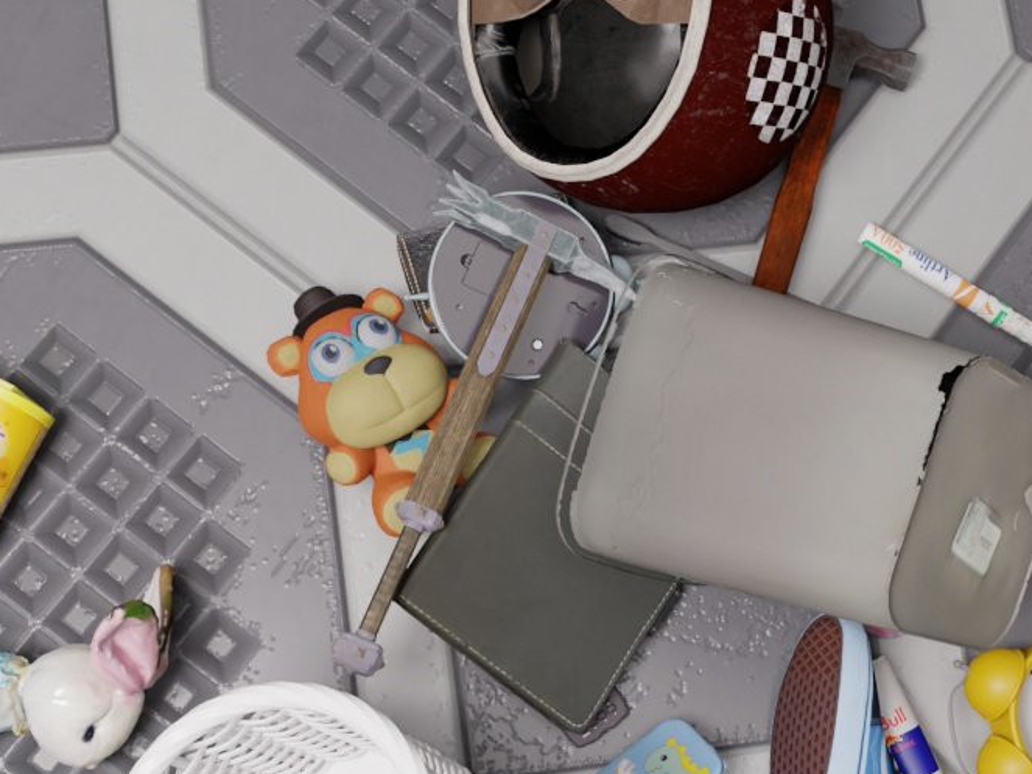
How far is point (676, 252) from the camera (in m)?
1.006
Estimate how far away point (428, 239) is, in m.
0.985
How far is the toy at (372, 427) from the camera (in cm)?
94.0
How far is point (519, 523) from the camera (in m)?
0.921
